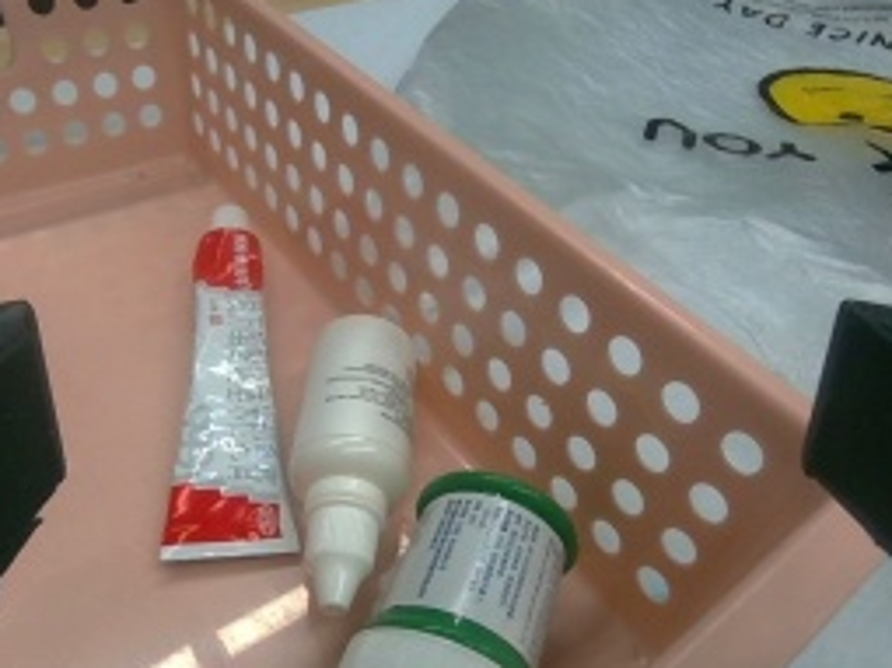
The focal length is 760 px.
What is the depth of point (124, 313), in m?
0.25
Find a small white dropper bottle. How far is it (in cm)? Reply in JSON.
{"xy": [351, 442], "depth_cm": 18.6}
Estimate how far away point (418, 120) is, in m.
0.19
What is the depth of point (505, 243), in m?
0.18
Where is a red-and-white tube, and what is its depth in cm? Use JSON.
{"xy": [229, 522], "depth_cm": 19.2}
